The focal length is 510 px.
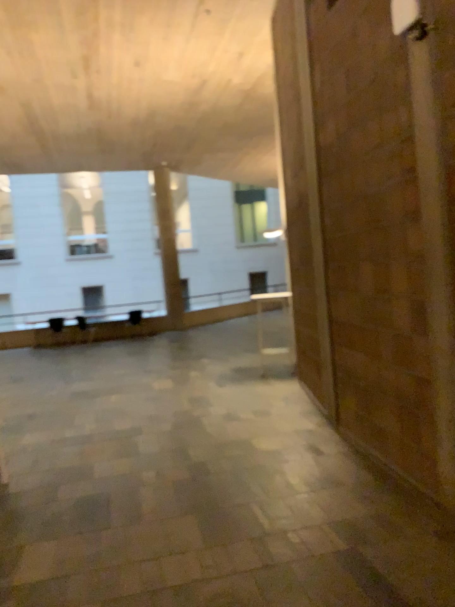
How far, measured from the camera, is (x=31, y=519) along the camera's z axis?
11.3 feet

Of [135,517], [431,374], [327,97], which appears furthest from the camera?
[327,97]

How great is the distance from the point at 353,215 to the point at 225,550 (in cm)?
254

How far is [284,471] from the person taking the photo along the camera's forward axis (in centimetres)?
389

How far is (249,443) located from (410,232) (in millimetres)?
2409

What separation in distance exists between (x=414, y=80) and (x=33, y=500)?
12.3ft

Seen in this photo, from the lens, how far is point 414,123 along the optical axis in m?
2.94

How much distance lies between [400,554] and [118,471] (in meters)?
2.31

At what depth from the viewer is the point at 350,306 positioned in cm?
421

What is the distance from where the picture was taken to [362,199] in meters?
3.78

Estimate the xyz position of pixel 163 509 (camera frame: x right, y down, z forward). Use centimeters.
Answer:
(-44, 140, 343)

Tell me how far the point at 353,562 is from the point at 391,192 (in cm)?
222

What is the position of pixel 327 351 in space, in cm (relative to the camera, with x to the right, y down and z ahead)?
(94, 47, 487)

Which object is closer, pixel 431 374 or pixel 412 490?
pixel 431 374

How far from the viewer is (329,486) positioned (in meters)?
3.59

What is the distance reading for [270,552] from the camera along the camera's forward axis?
2.83 meters

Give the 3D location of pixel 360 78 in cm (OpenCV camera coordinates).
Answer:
(93, -158, 362)

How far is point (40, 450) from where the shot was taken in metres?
4.76

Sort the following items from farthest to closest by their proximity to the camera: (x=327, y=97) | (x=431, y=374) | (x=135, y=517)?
1. (x=327, y=97)
2. (x=135, y=517)
3. (x=431, y=374)

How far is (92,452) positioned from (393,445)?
2620 millimetres

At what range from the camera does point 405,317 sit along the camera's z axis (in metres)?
3.32
